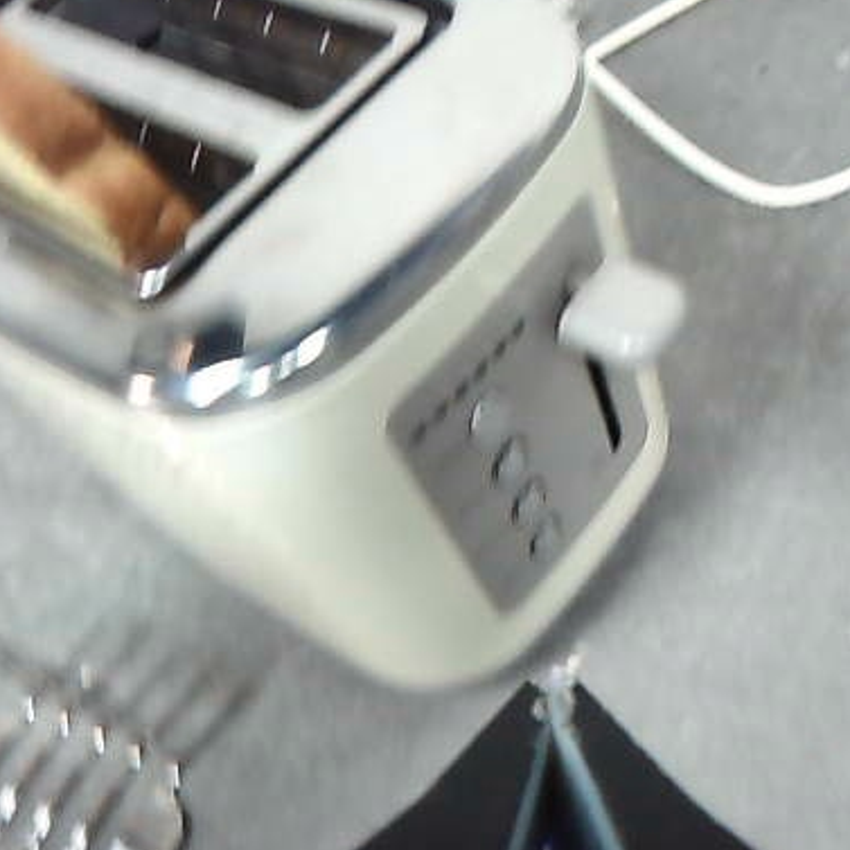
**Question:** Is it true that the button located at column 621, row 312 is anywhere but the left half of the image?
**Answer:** yes

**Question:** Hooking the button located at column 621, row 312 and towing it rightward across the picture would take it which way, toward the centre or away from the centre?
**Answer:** away from the centre

